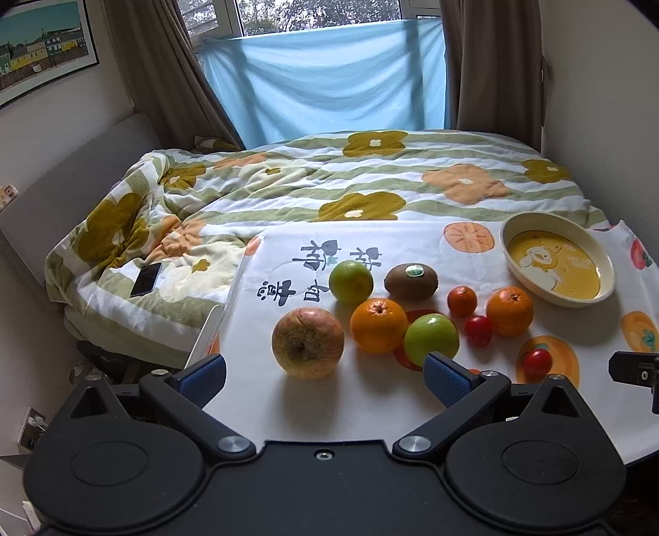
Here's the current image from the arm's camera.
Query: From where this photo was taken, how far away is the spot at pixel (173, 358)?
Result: roughly 0.691 metres
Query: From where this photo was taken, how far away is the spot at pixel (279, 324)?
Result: roughly 0.294 metres
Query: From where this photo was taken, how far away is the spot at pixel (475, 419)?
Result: roughly 0.070 metres
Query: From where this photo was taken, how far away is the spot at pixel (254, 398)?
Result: roughly 0.306 metres
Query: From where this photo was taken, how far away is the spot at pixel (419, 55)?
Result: roughly 1.207 metres
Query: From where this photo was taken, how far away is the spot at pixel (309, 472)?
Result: roughly 0.054 metres
